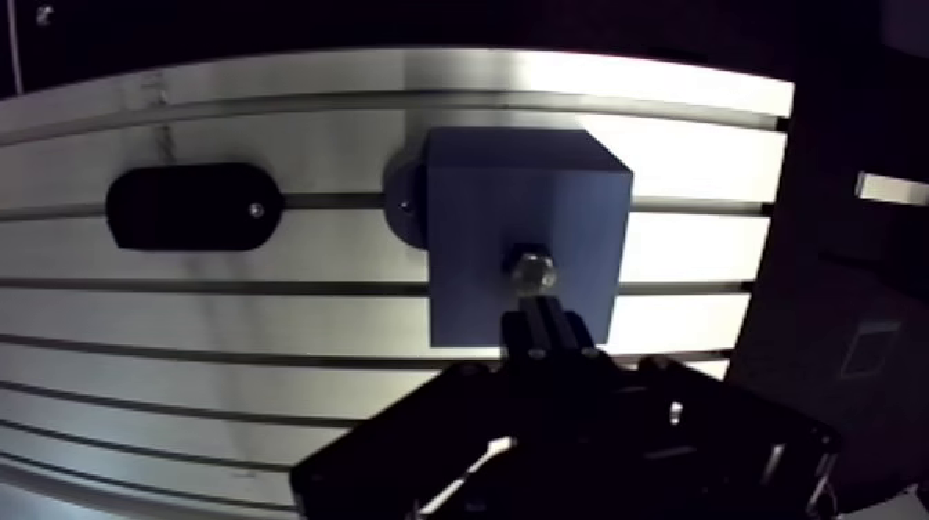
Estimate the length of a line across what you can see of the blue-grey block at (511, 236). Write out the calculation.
True span ≈ 7.3 cm
Opposite edges: (427, 236), (624, 236)
Span in the image = 624 − 427 = 197 px
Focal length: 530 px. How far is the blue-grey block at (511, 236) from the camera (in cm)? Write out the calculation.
Distance from the camera = focal length × true span / span in the image = 530 × 7.3 / 197 = 19.6 cm
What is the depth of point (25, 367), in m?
0.313
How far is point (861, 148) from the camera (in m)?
1.062
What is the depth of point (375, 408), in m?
0.320
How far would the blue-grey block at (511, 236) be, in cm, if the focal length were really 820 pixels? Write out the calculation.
Distance from the camera = focal length × true span / span in the image = 820 × 7.3 / 197 = 30.4 cm
